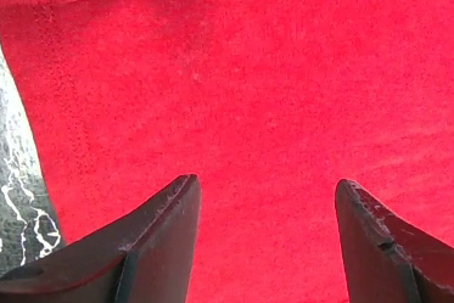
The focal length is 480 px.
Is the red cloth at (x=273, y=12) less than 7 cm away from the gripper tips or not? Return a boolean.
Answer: False
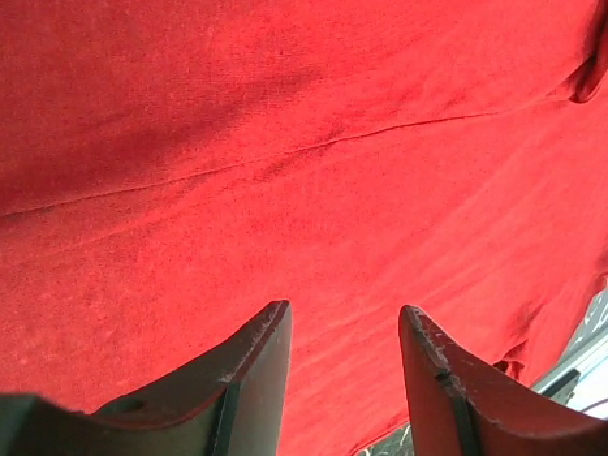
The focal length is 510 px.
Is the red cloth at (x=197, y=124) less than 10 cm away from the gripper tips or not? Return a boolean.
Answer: True
